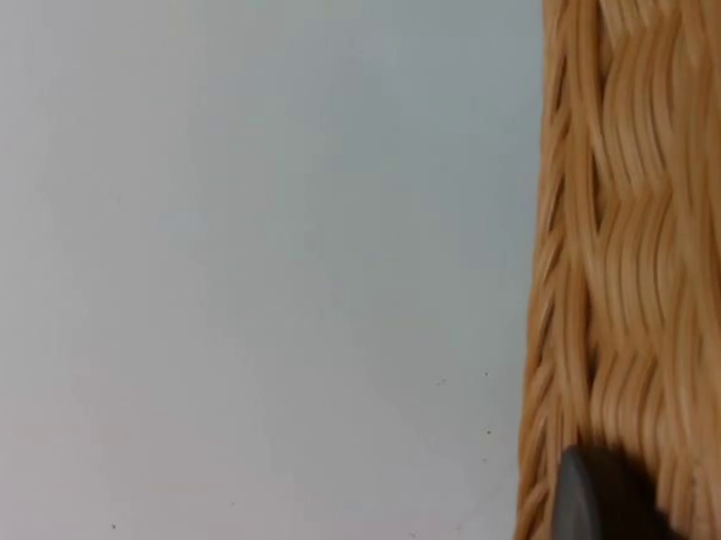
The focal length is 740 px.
Operator: How far is the spot at pixel column 347, row 170 from me, looking through this camera? Use a full sentence.
Robot: Seen from the camera, the spot at pixel column 347, row 170 lies at a depth of 26.7 centimetres.
Operator: I need to know which of the spot at pixel column 50, row 69 and the spot at pixel column 389, row 42 is farther from the camera. Use a full sentence.
Robot: Of the spot at pixel column 50, row 69 and the spot at pixel column 389, row 42, the one sitting further away is the spot at pixel column 389, row 42.
Operator: Say the depth of the spot at pixel column 176, row 274. Use a full sentence.
Robot: The spot at pixel column 176, row 274 has a depth from the camera of 24.4 centimetres.
Operator: In the actual world, the spot at pixel column 347, row 170 is how far from the spot at pixel column 176, row 274? Use a full sentence.
Robot: The actual distance between the spot at pixel column 347, row 170 and the spot at pixel column 176, row 274 is close to 7.1 centimetres.
Operator: Tell me the distance from the camera to the spot at pixel column 307, row 126. Use a full sentence.
Robot: The distance between the lens and the spot at pixel column 307, row 126 is 26.4 centimetres.
Operator: Estimate, in the real 3D scene, the distance from the spot at pixel column 96, row 17 to the spot at pixel column 389, row 42. Use a full sentence.
Robot: Taking depth into account, the spot at pixel column 96, row 17 and the spot at pixel column 389, row 42 are 10.1 centimetres apart.
Operator: depth of the spot at pixel column 96, row 17
Use a full sentence.
Robot: The range from the camera to the spot at pixel column 96, row 17 is 24.4 centimetres.
Operator: Quick one: depth of the spot at pixel column 353, row 229? Use a full sentence.
Robot: The camera is separated from the spot at pixel column 353, row 229 by 26.6 centimetres.
